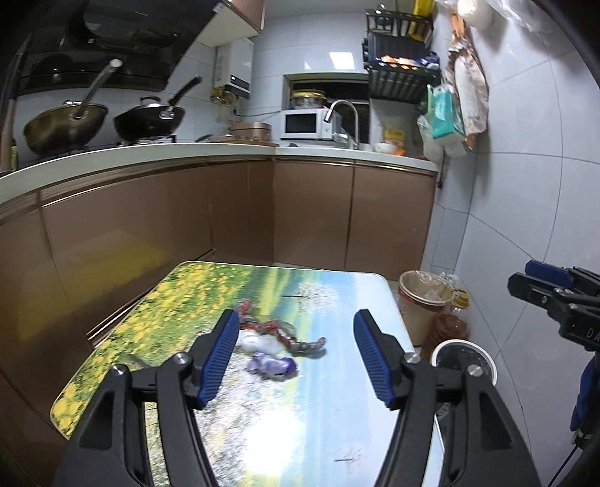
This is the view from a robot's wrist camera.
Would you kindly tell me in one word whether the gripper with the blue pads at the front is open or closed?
Open
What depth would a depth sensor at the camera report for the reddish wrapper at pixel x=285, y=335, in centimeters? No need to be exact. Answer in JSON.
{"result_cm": 36}
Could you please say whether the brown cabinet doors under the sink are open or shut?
The brown cabinet doors under the sink are shut.
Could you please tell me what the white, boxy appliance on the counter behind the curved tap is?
A microwave oven
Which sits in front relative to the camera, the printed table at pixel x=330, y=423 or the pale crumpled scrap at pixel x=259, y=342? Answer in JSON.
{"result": "printed table"}
